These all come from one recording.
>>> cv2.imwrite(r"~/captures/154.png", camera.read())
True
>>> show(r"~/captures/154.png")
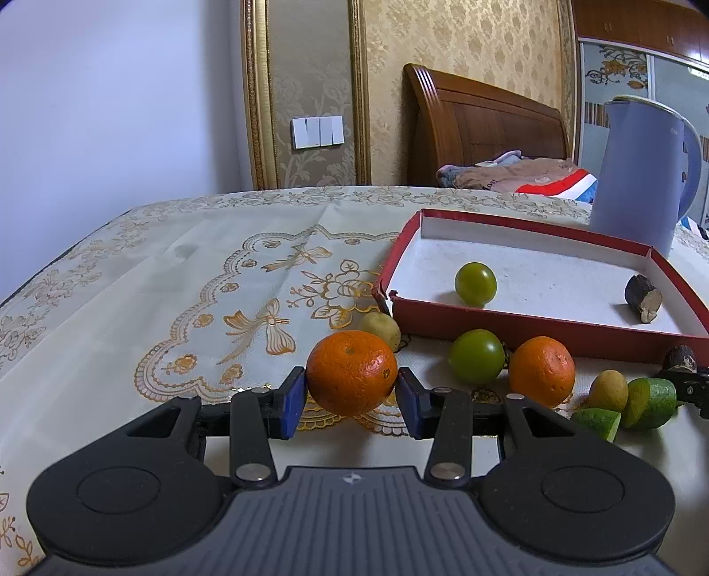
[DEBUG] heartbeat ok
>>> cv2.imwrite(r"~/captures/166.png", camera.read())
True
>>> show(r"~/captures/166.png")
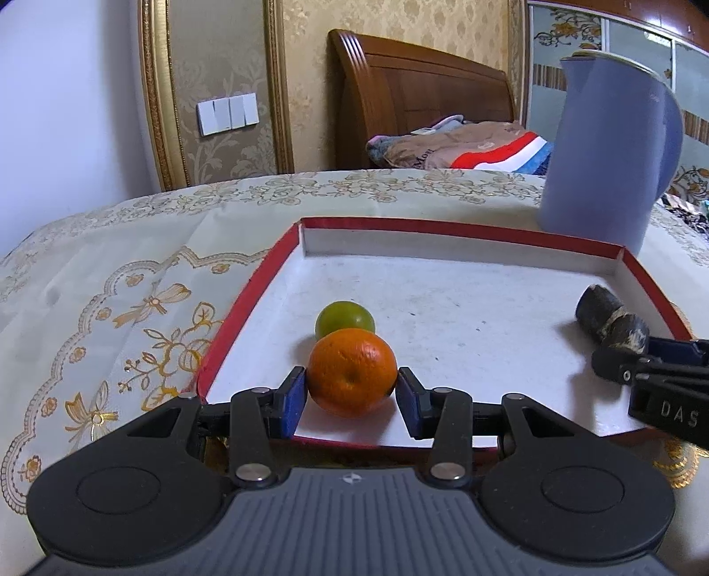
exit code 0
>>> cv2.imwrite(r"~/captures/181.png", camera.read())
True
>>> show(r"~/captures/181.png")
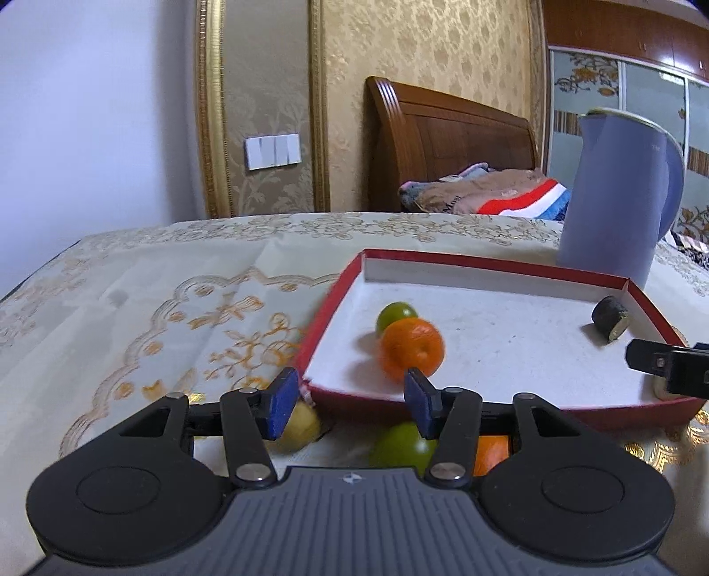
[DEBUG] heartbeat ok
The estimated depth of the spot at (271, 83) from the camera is 76.8 centimeters.
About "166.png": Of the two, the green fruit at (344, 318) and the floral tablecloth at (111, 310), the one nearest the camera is the green fruit.
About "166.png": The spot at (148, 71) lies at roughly 51.5 centimeters from the camera.
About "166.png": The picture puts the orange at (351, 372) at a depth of 13.4 centimeters.
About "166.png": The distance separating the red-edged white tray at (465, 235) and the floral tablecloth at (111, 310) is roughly 31.9 centimeters.
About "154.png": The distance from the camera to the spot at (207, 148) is 79.0 centimeters.
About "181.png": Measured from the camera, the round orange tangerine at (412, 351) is 20.3 centimeters away.
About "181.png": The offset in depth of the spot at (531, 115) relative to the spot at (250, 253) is 175.6 centimeters.
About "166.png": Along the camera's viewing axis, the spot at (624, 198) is 25.2 centimeters out.
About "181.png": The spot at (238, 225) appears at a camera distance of 53.5 centimeters.
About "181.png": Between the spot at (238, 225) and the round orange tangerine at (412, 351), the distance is 43.2 centimeters.
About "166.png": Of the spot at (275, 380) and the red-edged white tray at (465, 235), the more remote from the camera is the red-edged white tray at (465, 235).
